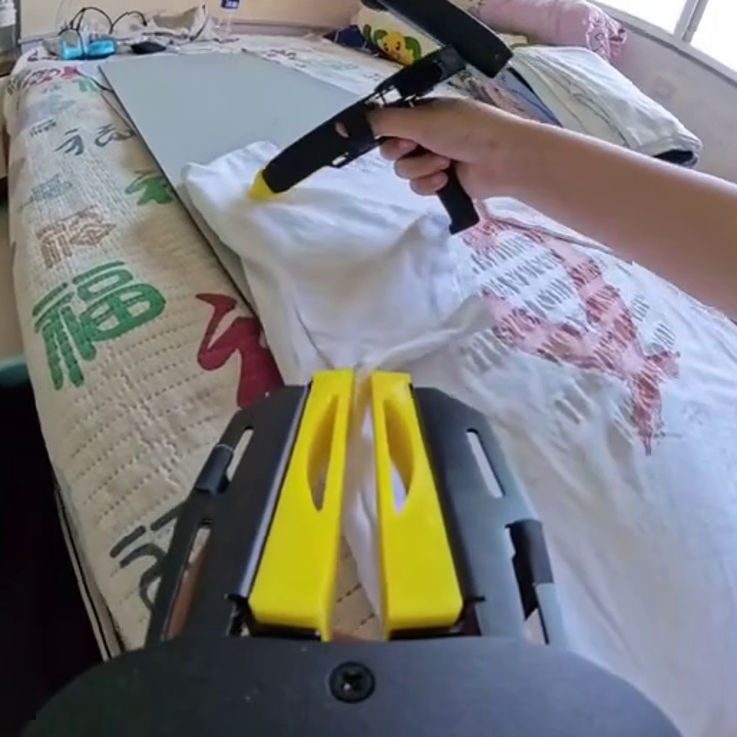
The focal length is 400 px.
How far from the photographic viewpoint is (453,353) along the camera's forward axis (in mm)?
246

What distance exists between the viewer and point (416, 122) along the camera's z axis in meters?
0.24

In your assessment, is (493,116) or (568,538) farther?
(493,116)

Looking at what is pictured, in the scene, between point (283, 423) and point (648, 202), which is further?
point (648, 202)

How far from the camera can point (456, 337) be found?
0.827ft

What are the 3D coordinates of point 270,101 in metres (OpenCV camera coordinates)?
(-0.163, -0.445, 0.570)

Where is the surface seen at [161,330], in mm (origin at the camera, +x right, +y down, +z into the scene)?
(-126, -23, 224)

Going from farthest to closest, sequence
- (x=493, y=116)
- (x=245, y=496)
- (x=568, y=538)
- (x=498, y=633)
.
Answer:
(x=493, y=116), (x=568, y=538), (x=245, y=496), (x=498, y=633)

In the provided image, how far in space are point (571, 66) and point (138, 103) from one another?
0.81 m

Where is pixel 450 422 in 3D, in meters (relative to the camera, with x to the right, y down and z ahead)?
(0.021, 0.014, 0.100)

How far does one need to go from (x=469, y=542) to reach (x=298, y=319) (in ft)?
0.60

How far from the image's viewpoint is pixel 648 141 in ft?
1.80

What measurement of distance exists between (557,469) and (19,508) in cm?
44.7

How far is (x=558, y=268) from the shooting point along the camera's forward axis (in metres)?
0.35

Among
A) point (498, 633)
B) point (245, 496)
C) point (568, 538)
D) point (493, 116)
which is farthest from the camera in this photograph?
point (493, 116)

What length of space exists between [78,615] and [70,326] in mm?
250

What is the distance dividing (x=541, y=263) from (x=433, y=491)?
33.3 centimetres

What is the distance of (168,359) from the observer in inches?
8.27

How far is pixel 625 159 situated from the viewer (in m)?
0.20

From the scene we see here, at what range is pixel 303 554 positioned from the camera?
0.07m

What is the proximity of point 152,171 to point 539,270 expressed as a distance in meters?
0.41

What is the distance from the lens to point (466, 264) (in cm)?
32.0

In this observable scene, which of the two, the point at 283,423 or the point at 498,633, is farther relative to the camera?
the point at 283,423
